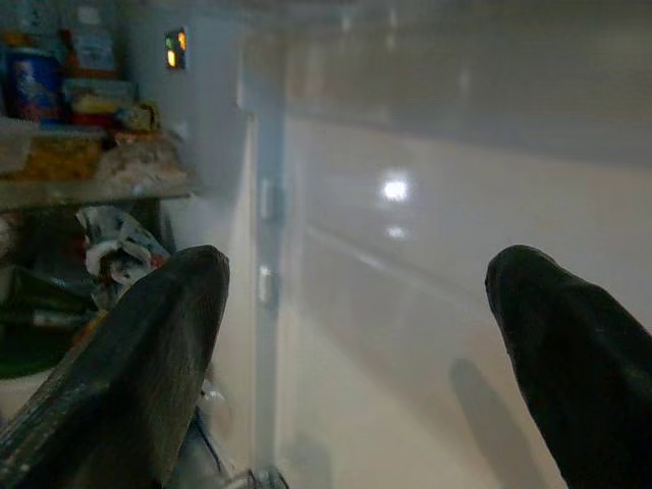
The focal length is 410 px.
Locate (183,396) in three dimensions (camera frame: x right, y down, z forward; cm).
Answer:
(-2.5, 2.8, 7.4)

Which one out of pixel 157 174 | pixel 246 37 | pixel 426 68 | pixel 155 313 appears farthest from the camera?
pixel 157 174

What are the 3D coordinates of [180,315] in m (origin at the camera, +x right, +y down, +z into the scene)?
(-0.024, 0.013, 0.069)

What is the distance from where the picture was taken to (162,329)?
0.207ft

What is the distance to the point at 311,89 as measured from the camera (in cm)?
31.0

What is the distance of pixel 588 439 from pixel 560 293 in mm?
24

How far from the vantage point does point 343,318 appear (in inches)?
12.78

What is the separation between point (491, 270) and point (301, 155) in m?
0.255

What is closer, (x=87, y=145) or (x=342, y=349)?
(x=342, y=349)

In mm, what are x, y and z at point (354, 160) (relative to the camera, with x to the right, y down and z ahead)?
(20, -55, 285)

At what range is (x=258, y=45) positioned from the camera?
352 millimetres

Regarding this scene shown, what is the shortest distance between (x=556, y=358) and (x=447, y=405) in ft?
0.650

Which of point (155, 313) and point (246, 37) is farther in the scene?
point (246, 37)

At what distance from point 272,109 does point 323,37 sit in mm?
84

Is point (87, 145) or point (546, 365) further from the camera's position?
point (87, 145)

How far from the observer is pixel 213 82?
0.444m

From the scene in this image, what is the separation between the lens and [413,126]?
9.40 inches

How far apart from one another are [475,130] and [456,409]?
16.1cm

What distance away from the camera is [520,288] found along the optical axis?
8.5cm

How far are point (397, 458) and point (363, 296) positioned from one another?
4.73 inches

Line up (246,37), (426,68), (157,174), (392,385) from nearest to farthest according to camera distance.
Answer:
(426,68) < (392,385) < (246,37) < (157,174)

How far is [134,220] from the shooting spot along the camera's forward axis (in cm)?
59.6

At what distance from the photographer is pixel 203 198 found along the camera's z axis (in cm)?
50.7
